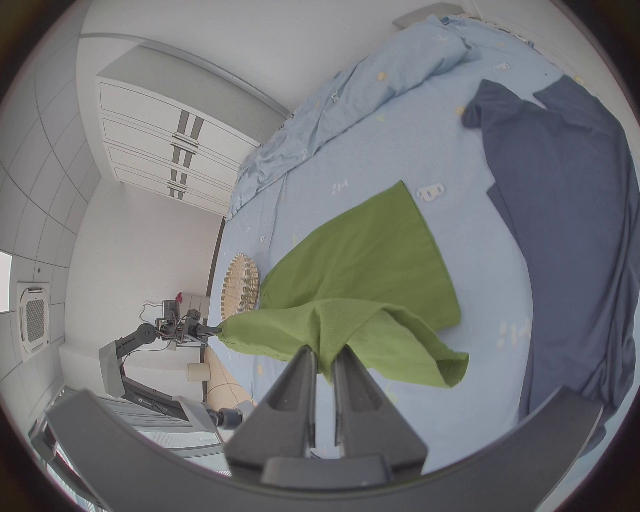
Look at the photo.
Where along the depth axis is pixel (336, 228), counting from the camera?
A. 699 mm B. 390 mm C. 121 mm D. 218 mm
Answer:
B
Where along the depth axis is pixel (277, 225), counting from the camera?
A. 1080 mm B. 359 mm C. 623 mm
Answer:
C
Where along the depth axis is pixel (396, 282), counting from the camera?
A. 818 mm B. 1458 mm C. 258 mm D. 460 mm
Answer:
C
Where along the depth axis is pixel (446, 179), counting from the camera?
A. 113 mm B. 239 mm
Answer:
B
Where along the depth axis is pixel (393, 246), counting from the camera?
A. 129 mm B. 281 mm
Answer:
B
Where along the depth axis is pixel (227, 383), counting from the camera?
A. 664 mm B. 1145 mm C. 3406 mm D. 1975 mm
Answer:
D
